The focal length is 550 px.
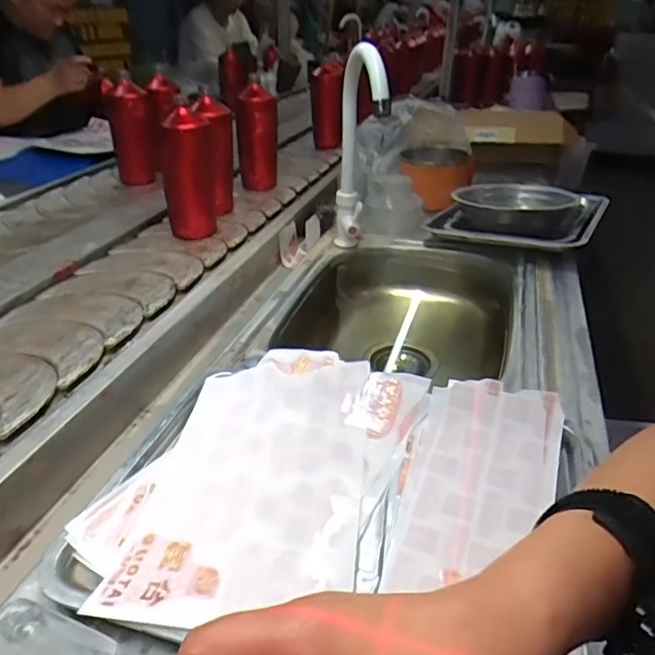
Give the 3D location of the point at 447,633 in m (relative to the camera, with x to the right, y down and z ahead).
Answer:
(0.042, 0.108, 0.195)

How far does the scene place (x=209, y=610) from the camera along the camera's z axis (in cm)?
36.8

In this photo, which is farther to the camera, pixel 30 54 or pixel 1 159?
pixel 30 54

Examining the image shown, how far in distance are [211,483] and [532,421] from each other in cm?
29.7

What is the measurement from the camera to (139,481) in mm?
476

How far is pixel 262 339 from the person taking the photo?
69.1 cm

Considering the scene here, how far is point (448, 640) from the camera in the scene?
0.632ft

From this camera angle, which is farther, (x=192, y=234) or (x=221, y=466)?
(x=192, y=234)

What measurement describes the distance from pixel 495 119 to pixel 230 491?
126.3cm

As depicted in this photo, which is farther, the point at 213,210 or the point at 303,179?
the point at 303,179

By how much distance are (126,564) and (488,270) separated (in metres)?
0.695

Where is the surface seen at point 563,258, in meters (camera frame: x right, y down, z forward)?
(0.370, -0.108, 0.870)

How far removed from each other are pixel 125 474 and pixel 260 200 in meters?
0.704

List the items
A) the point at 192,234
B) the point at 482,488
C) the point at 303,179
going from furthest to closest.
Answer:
the point at 303,179
the point at 192,234
the point at 482,488

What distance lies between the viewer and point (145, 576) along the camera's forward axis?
1.293 ft

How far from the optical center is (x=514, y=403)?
20.64 inches

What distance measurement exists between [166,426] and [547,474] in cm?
34.8

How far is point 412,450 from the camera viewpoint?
50.9cm

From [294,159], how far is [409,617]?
49.65 inches

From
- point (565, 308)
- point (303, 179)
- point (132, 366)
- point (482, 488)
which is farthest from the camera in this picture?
point (303, 179)

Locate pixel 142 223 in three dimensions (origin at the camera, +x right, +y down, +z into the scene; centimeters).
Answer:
(-30.5, -17.1, 91.2)

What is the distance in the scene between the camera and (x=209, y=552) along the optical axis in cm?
41.3

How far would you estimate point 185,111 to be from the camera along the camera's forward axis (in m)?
0.824
